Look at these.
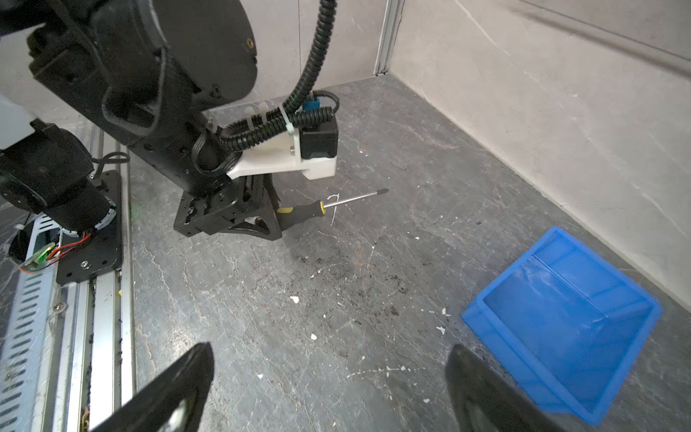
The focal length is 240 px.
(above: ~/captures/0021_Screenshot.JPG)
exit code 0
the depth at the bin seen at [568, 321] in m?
0.331 meters

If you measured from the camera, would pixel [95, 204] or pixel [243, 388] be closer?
pixel [243, 388]

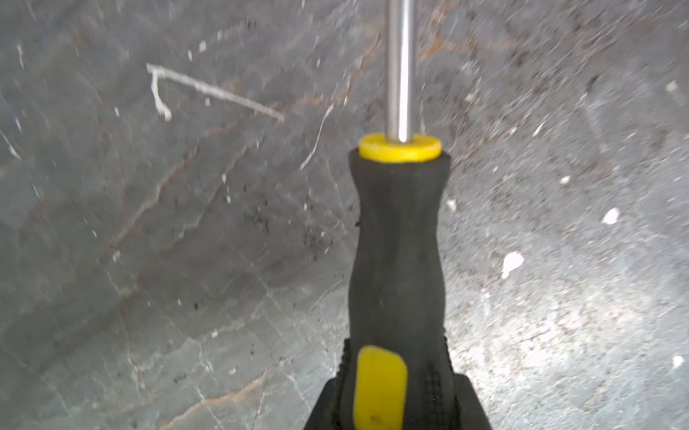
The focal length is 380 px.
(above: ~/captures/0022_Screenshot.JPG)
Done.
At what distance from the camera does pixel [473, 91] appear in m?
0.173 meters

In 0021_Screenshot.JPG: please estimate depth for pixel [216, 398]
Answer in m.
0.265 meters

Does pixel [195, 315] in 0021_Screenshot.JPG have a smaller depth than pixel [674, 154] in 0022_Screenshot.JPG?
no

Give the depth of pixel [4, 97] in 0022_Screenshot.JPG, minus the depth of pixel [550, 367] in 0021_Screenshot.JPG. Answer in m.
-0.091 meters

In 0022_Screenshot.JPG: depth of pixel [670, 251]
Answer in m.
0.162 meters

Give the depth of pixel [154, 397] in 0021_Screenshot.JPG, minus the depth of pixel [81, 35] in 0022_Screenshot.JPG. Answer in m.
-0.139 meters

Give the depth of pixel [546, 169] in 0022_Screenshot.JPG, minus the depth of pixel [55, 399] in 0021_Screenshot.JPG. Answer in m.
-0.087 meters

